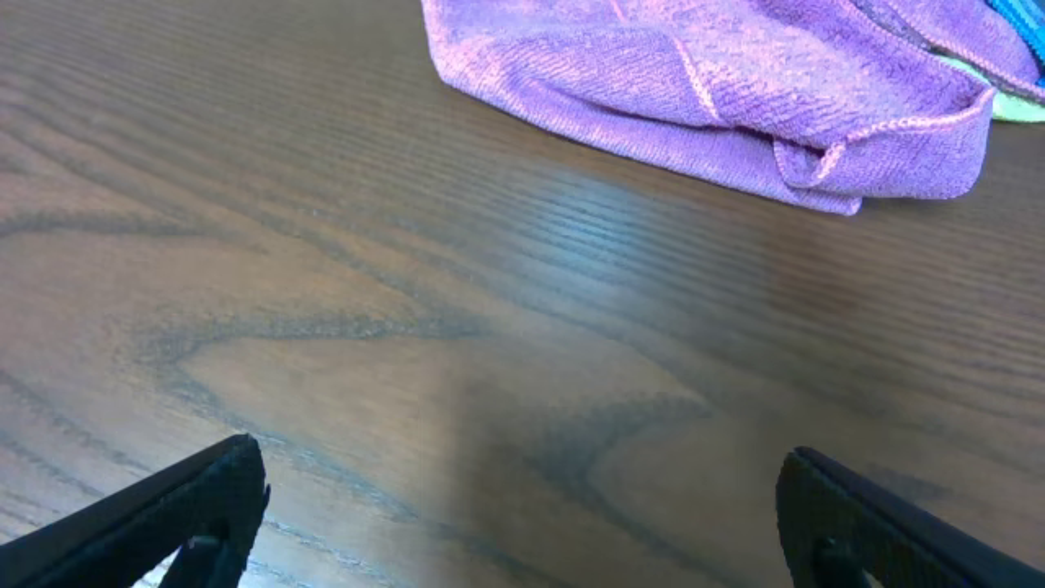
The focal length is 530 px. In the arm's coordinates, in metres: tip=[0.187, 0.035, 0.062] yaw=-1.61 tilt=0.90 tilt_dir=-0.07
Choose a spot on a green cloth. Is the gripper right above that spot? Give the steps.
Green cloth: pixel (1014, 108)
Where the gripper would land: (510, 516)
Gap right in the picture: about 0.225 m
Gap up in the picture: about 0.171 m
Picture right, in the arm's axes = (cos(yaw), sin(yaw)) = (cos(-1.61), sin(-1.61)) = (-0.039, -0.999)
Picture up, in the arm's axes = (-sin(yaw), cos(yaw)) = (0.999, -0.039)
Move = gap right * picture right + gap up * picture up = 0.225 * (-0.039, -0.999) + 0.171 * (0.999, -0.039) = (0.162, -0.231) m
New position = tip + move = (0.187, 0.035) + (0.162, -0.231) = (0.349, -0.196) m
Length of the move = sqrt(0.162^2 + (-0.231)^2) = 0.282 m
Lined up (within 0.02 m)? 0.282 >= 0.02, so no
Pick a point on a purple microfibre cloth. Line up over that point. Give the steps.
Purple microfibre cloth: pixel (786, 98)
Where the gripper would land: (510, 516)
Gap right in the picture: about 0.097 m
Gap up in the picture: about 0.137 m
Picture right, in the arm's axes = (cos(yaw), sin(yaw)) = (cos(-1.61), sin(-1.61)) = (-0.039, -0.999)
Picture up, in the arm's axes = (-sin(yaw), cos(yaw)) = (0.999, -0.039)
Move = gap right * picture right + gap up * picture up = 0.097 * (-0.039, -0.999) + 0.137 * (0.999, -0.039) = (0.133, -0.102) m
New position = tip + move = (0.187, 0.035) + (0.133, -0.102) = (0.320, -0.067) m
Length of the move = sqrt(0.133^2 + (-0.102)^2) = 0.168 m
Lined up before the move (within 0.02 m)? 0.168 >= 0.02, so no
